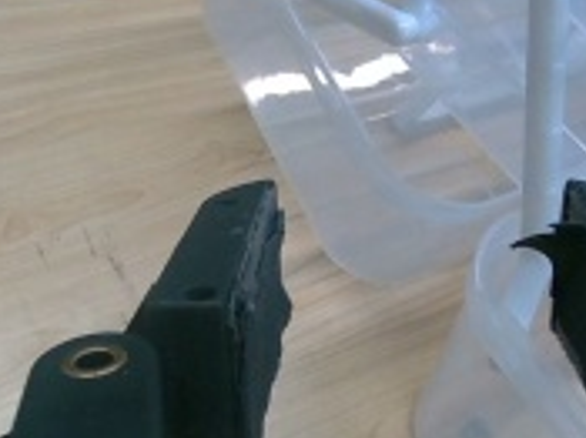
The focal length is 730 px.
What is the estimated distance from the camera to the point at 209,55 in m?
0.435

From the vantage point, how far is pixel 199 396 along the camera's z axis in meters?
0.082

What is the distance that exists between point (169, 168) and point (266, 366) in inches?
11.27

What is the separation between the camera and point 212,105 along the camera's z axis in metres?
0.406

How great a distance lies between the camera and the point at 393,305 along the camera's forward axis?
33.1cm

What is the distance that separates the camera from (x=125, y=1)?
0.458 metres

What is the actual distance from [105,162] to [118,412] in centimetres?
31.4

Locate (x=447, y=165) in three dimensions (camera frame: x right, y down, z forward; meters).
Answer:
(0.086, -0.030, 0.398)

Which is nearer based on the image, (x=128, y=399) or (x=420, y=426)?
(x=128, y=399)

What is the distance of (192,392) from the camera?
0.268ft

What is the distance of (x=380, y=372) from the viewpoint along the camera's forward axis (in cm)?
30.7

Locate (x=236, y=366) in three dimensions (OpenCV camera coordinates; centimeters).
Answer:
(-0.6, 1.7, 8.2)

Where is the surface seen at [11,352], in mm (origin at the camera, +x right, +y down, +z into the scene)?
(-110, 53, 296)

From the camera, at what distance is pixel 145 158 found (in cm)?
37.4

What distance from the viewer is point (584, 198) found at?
3.92 inches

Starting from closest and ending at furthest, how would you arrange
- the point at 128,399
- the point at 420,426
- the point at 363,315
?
the point at 128,399, the point at 420,426, the point at 363,315

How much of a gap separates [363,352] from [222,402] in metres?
0.237

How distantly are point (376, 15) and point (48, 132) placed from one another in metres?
0.196

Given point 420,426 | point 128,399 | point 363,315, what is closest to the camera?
point 128,399

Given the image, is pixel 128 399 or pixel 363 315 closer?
pixel 128 399

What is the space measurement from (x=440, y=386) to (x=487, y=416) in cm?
2.8
